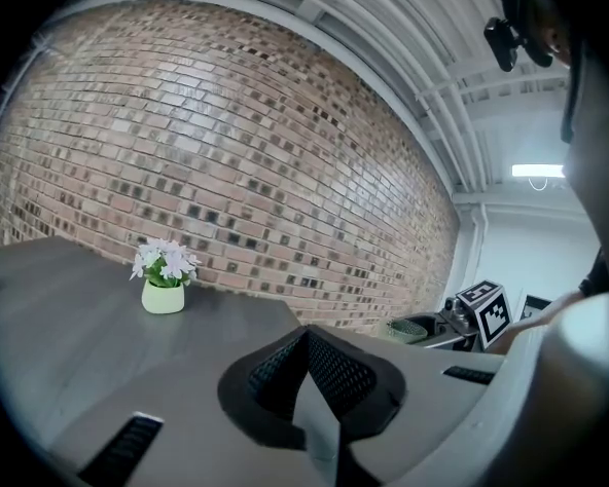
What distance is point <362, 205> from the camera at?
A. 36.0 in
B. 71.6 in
A.
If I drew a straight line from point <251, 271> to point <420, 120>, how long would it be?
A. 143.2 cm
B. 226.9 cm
B.
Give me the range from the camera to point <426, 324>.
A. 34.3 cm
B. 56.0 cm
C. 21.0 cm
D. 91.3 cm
C.
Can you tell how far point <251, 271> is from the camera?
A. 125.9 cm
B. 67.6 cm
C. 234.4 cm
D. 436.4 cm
B.
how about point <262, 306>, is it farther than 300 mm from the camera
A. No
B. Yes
B.
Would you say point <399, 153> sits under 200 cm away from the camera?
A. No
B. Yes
B.
